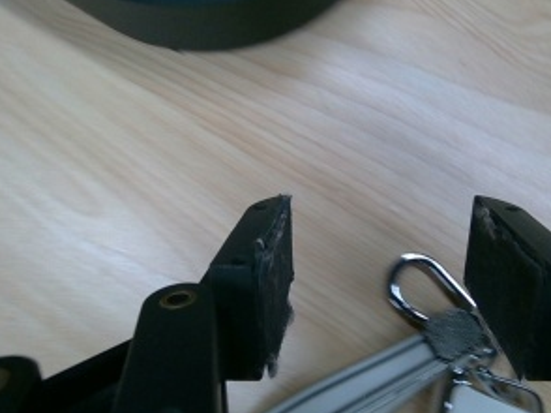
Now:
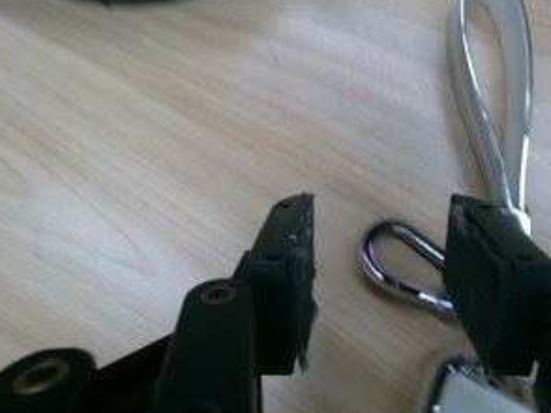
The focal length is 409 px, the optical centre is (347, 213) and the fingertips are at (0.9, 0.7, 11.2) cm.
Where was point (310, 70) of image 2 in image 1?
[355, 117]
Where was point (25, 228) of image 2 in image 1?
[92, 245]
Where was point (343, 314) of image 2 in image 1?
[378, 337]
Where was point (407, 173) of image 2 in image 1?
[438, 213]
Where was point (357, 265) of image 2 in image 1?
[387, 292]
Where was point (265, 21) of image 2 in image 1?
[317, 72]
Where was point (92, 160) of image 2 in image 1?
[157, 188]
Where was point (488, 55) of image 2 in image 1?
[510, 113]
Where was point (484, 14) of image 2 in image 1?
[508, 77]
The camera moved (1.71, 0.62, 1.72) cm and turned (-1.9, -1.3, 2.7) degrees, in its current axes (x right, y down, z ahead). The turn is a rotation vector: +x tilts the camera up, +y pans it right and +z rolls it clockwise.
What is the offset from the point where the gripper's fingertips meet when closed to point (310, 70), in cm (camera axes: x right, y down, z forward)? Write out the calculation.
Same point in image 1: (355, 117)
Lens distortion: small
With the camera's turn undone = (355, 117) rotated by (1.9, 1.3, -2.7) degrees = (359, 102)
Shift in x = 359 - 310 = 49 px
Pixels from centre = 359 - 347 = 12 px
Depth = (focal length · move right - pixels from centre · move ahead) / shift = (409 · 1.71 - 12 · 1.72) / 49 = (699.39 - 20.64) / 49 = 678.75 / 49 = 13.9 cm
Right of the camera = (x - centre x) · depth / focal length = (310 - 347) · 13.9 / 409 = -1.3 cm
Down from the camera = (y - centre y) · depth / focal length = (70 - 213) · 13.9 / 409 = -4.9 cm
From the fingertips = (right, down, depth) - fingertips = (-1.3, -4.9, 13.9) - (0.9, 0.7, 11.2) = (-2.2, -5.6, 2.7) cm
Between the fingers? no
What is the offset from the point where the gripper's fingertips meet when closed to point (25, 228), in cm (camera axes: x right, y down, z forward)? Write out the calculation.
Same point in image 1: (92, 245)
Lens distortion: small
With the camera's turn undone = (92, 245) rotated by (1.9, 1.3, -2.7) degrees = (107, 243)
Shift in x = 107 - 25 = 82 px
Pixels from centre = 107 - 347 = -240 px
Depth = (focal length · move right - pixels from centre · move ahead) / shift = (409 · 1.71 - (-240) · 1.72) / 82 = (699.39 - (-412.8)) / 82 = 1112.19 / 82 = 13.6 cm
Right of the camera ≈ -10.9 cm
Down from the camera ≈ 0.5 cm
From the fingertips = (right, down, depth) - fingertips = (-10.9, 0.5, 13.6) - (0.9, 0.7, 11.2) = (-11.8, -0.2, 2.4) cm
Between the fingers? no
